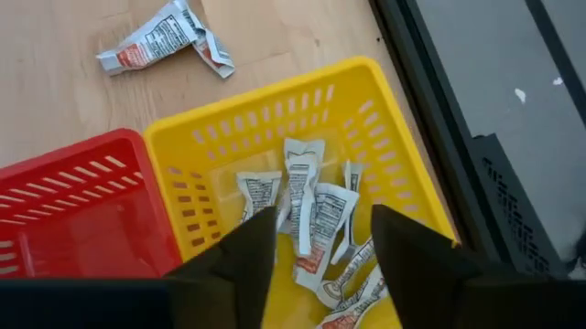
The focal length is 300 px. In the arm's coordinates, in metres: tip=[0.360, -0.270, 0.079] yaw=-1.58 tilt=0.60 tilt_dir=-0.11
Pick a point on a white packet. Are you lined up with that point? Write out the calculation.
White packet: pixel (336, 199)
Where the gripper would land, going straight down: (306, 224)
Error right in the image ≈ 0.018 m
Error up in the image ≈ 0.014 m
Image right, in the arm's axes = (cos(yaw), sin(yaw)) = (cos(-1.58), sin(-1.58)) = (-0.009, -1.000)
Image up, in the arm's axes = (-sin(yaw), cos(yaw)) = (1.000, -0.009)
Move = error right × image right + error up × image up = 0.018 × (-0.009, -1.000) + 0.014 × (1.000, -0.009) = (0.014, -0.018) m
New position = tip + move = (0.360, -0.270) + (0.014, -0.018) = (0.374, -0.288) m
Length of the move = √(0.014² + (-0.018)²) = 0.023 m
Lined up (within 0.02 m)? 0.023 ≥ 0.02, so no
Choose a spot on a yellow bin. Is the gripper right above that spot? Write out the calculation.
Yellow bin: pixel (332, 105)
Where the gripper would land, going straight down: (306, 224)
Error right in the image ≈ 0.012 m
Error up in the image ≈ 0.062 m
Image right, in the arm's axes = (cos(yaw), sin(yaw)) = (cos(-1.58), sin(-1.58)) = (-0.009, -1.000)
Image up, in the arm's axes = (-sin(yaw), cos(yaw)) = (1.000, -0.009)
Move = error right × image right + error up × image up = 0.012 × (-0.009, -1.000) + 0.062 × (1.000, -0.009) = (0.062, -0.013) m
New position = tip + move = (0.360, -0.270) + (0.062, -0.013) = (0.422, -0.283) m
Length of the move = √(0.062² + (-0.013)²) = 0.063 m
Lined up (within 0.02 m)? 0.063 ≥ 0.02, so no
